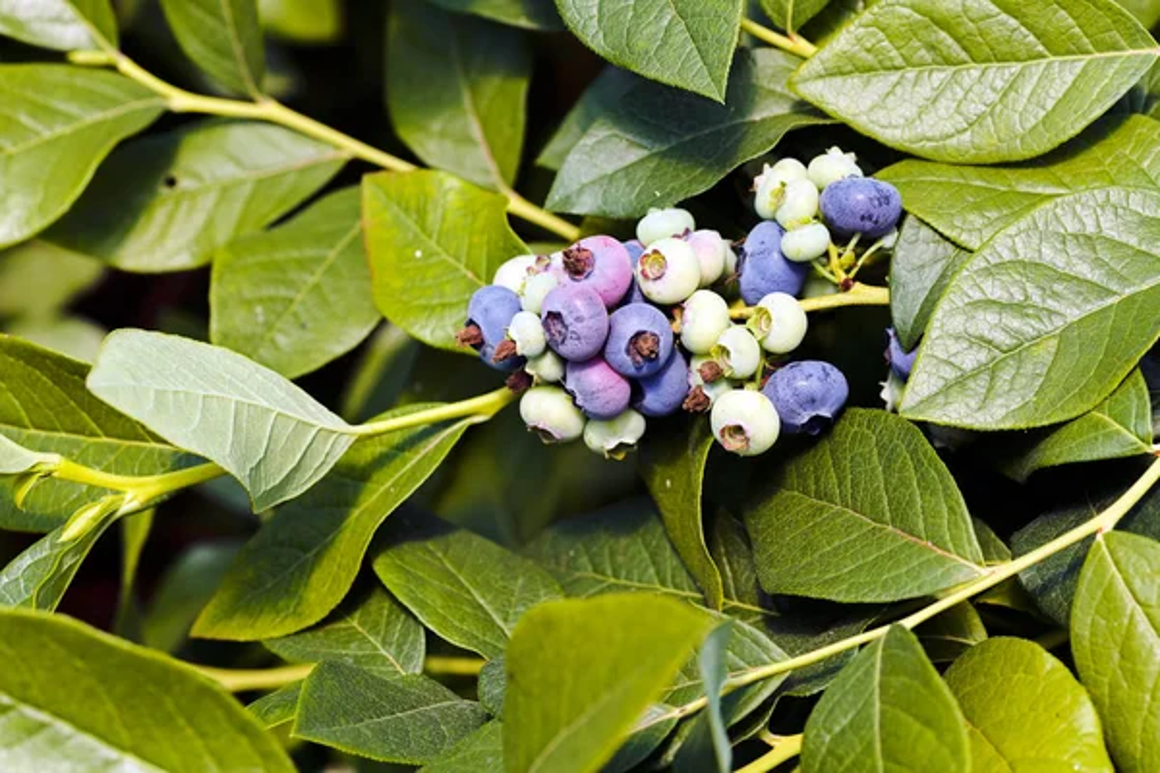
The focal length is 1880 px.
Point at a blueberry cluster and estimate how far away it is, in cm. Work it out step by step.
Pixel: (679, 319)
Endpoints: (509, 381), (899, 215)
Size in the image = sqrt((899 - 509)^2 + (381 - 215)^2) = 424 px
Actual size: about 6.6 cm
Depth = focal length * actual size / size in the image = 1880 * 6.6 / 424 = 29.3 cm
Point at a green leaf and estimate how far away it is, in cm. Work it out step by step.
Pixel: (192, 194)
Endpoints: (49, 240), (339, 151)
Size in the image = sqrt((339 - 49)^2 + (240 - 151)^2) = 303 px
Actual size: about 6.1 cm
Depth = focal length * actual size / size in the image = 1880 * 6.1 / 303 = 37.8 cm
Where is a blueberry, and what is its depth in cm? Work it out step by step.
Pixel: (807, 395)
Endpoints: (770, 400), (849, 389)
Size in the image = sqrt((849 - 770)^2 + (400 - 389)^2) = 80 px
Actual size: about 1.2 cm
Depth = focal length * actual size / size in the image = 1880 * 1.2 / 80 = 28.2 cm
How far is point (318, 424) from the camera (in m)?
0.297
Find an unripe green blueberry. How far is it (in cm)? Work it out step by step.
Pixel: (745, 422)
Endpoints: (714, 402), (776, 441)
Size in the image = sqrt((776 - 714)^2 + (441 - 402)^2) = 73 px
Actual size: about 1.1 cm
Depth = focal length * actual size / size in the image = 1880 * 1.1 / 73 = 28.3 cm
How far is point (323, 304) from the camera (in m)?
0.359
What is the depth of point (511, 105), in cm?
37.8
